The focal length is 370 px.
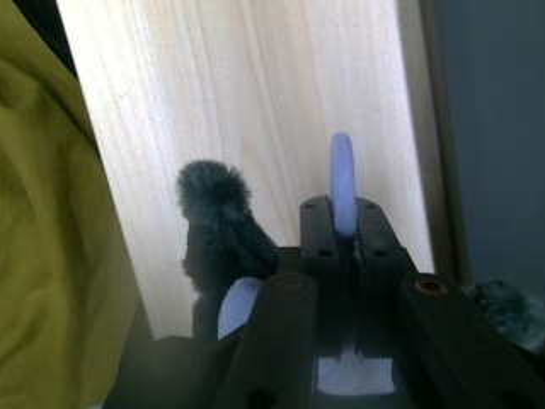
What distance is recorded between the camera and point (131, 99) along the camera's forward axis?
176mm

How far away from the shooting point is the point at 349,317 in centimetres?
7.8

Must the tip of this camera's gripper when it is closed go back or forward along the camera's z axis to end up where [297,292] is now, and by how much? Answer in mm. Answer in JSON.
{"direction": "back", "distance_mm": 43}

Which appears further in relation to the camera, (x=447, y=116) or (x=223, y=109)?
(x=223, y=109)

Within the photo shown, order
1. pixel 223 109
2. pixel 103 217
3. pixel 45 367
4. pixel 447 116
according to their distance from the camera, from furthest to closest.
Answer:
1. pixel 45 367
2. pixel 103 217
3. pixel 223 109
4. pixel 447 116

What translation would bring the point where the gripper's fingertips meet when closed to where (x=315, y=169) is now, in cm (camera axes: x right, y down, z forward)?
(0.1, -2.2, 5.4)

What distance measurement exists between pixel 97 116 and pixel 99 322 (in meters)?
0.16

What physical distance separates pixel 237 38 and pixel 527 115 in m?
0.12

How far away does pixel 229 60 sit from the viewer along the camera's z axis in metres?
0.16

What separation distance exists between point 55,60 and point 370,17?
0.21 m

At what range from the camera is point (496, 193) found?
0.15 m

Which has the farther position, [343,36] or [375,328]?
[343,36]

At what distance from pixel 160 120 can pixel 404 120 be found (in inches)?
4.31

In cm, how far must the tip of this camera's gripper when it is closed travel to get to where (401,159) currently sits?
6.5

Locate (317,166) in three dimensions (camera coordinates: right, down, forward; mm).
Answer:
(20, -17, 165)

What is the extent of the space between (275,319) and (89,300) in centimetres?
24.3

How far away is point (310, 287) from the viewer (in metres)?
0.07

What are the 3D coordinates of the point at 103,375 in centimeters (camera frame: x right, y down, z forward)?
(-12.6, 12.9, 28.8)

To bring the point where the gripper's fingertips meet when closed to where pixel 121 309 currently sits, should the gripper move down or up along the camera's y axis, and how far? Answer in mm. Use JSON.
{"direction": "down", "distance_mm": 68}

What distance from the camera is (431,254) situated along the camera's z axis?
0.16 metres

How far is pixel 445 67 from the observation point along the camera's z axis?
0.471 ft

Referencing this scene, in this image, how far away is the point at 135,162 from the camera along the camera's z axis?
0.600 ft

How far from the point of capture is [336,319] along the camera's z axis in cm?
7.6

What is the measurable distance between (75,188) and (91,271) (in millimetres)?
57

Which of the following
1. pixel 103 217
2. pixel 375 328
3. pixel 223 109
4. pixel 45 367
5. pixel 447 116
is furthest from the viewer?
pixel 45 367

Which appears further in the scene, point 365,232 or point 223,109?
point 223,109

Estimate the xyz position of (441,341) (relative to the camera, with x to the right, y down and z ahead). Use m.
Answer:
(0.026, 0.021, 0.054)
